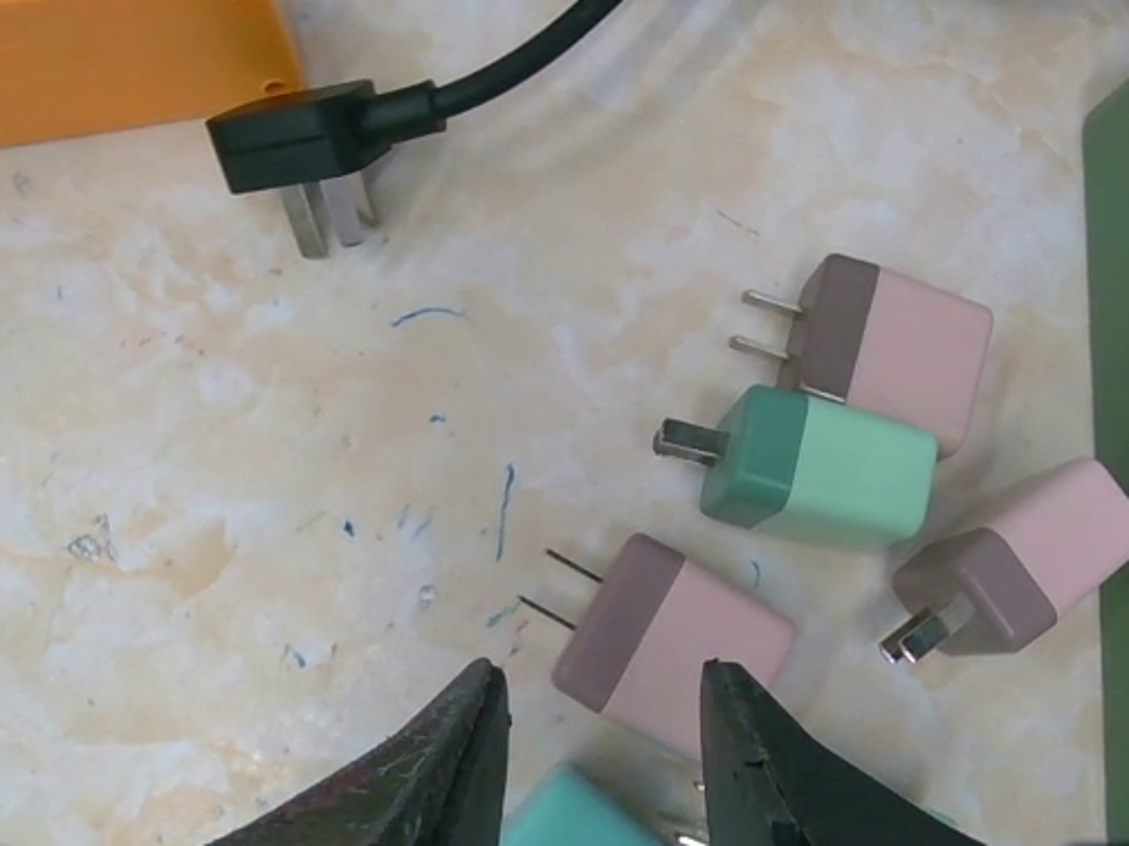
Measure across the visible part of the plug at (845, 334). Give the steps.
Physical size: about 6.4 cm
Endpoints: (744, 294), (977, 387)
Apparent size = sqrt((977 - 744)^2 + (387 - 294)^2) = 251 px
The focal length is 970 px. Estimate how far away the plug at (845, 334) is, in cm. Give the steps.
Depth = focal length * physical size / apparent size = 970 * 6.4 / 251 = 24.7 cm
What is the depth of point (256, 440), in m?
0.24
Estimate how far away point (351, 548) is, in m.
0.24
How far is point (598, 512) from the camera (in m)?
0.25
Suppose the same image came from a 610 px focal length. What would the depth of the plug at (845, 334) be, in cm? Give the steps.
Depth = focal length * physical size / apparent size = 610 * 6.4 / 251 = 15.6 cm
